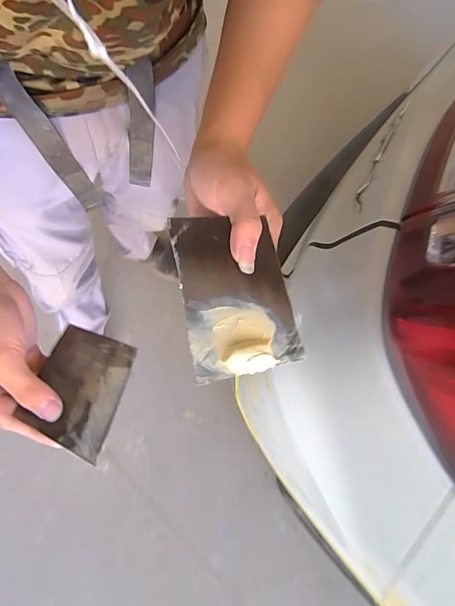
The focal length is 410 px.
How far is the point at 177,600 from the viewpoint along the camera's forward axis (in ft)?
3.730

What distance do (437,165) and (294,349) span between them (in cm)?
22.4

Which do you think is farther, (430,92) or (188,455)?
(188,455)

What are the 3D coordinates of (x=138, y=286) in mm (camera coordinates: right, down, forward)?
(-281, -58, 1273)

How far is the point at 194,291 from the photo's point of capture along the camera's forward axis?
0.971 feet

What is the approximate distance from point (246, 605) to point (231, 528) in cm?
18.5

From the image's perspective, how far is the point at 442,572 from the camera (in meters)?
0.397

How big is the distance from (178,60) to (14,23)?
0.244m

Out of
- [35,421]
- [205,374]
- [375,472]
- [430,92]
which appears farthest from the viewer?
[430,92]

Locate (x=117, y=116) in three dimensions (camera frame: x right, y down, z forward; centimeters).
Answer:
(-14.0, -23.8, 50.0)

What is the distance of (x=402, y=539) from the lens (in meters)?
0.422

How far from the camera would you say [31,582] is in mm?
1118

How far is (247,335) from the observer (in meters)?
0.282

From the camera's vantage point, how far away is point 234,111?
0.335 meters

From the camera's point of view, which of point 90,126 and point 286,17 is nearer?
point 286,17

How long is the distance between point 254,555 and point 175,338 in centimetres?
63.4

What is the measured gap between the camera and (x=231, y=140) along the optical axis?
0.329 m

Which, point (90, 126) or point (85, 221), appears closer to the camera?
point (90, 126)

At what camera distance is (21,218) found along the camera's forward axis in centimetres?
55.3

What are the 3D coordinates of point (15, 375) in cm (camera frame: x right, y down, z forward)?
(-15.9, 5.3, 30.9)

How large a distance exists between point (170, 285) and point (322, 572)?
36.56 inches

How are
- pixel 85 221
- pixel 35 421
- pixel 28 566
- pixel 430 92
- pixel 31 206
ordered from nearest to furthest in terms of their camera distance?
pixel 35 421, pixel 430 92, pixel 31 206, pixel 85 221, pixel 28 566

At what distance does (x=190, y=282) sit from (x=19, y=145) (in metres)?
0.356
